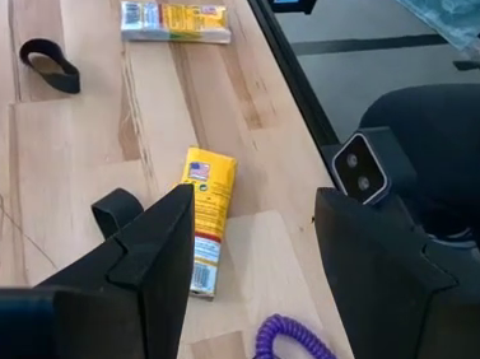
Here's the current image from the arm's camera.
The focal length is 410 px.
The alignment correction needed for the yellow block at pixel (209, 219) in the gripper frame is 1.6 cm to the left and 8.2 cm down.
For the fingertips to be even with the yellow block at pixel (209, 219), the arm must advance 13.2 cm.
